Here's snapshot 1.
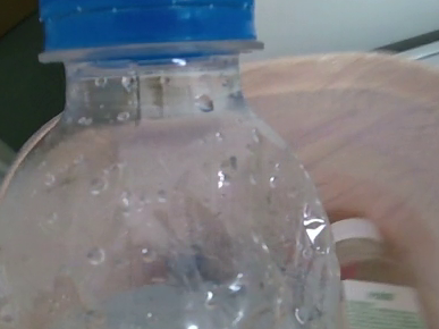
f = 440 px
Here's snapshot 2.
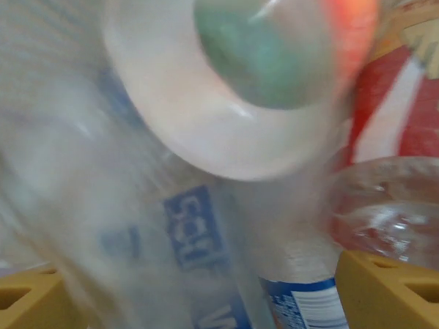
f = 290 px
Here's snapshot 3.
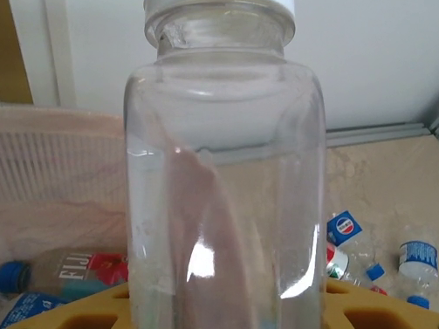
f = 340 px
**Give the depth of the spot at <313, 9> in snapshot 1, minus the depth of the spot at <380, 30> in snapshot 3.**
-0.092 m

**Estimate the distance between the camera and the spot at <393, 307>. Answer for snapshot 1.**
0.289 m

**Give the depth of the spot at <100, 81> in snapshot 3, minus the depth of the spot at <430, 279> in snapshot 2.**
0.478 m

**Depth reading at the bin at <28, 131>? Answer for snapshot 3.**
0.251 m

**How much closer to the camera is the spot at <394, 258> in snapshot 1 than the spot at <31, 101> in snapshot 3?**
0.221 m

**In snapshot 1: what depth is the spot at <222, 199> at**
0.061 m

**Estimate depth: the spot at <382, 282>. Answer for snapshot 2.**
0.071 m

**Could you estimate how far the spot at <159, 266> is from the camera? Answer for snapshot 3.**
0.060 m

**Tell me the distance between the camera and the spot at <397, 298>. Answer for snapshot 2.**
0.065 m

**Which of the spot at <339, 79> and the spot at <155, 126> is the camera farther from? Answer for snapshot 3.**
The spot at <339, 79>

